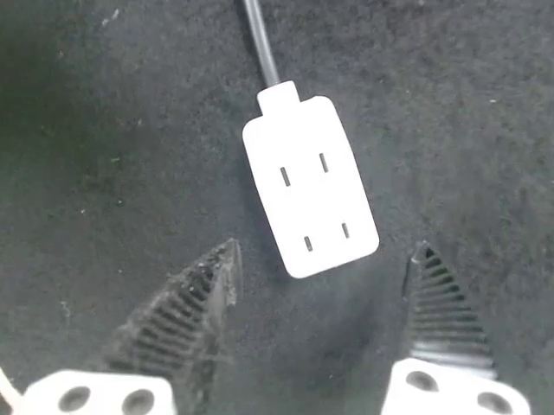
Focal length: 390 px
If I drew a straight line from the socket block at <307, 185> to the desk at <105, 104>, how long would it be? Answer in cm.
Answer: 7.0
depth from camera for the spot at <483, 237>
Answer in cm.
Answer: 13.8
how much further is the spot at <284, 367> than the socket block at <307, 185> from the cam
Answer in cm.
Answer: 2.6
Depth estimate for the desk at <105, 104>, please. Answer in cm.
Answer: 12.6
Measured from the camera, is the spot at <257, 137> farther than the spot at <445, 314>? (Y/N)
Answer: Y
